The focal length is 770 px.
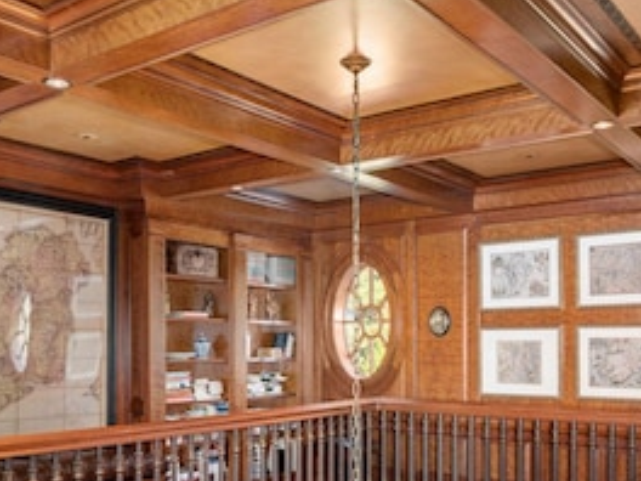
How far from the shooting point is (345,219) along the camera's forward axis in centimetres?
809

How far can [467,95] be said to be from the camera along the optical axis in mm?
4722

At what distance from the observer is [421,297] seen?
7.53m

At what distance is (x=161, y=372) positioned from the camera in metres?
6.45

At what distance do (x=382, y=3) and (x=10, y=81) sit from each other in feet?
6.08

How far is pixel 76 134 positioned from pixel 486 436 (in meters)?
3.50

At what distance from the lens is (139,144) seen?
5824mm

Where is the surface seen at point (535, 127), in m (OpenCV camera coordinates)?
(1.26, -0.64, 4.61)

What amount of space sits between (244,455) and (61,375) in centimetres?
212

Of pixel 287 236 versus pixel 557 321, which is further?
pixel 287 236

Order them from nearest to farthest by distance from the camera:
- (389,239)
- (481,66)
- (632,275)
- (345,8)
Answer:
(345,8) < (481,66) < (632,275) < (389,239)

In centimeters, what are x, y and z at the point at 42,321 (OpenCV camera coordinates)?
(-212, 64, 589)

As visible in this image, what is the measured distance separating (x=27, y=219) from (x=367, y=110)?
9.02 feet

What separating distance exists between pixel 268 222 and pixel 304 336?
50.3 inches

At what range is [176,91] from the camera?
4305mm

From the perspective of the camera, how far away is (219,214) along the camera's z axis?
723 cm

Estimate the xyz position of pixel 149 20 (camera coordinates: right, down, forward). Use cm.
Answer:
(-68, -86, 323)

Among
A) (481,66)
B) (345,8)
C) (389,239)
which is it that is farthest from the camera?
(389,239)

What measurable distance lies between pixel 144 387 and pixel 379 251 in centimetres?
277

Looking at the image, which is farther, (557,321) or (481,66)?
(557,321)

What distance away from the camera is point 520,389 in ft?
22.1

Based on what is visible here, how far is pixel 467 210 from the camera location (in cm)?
721
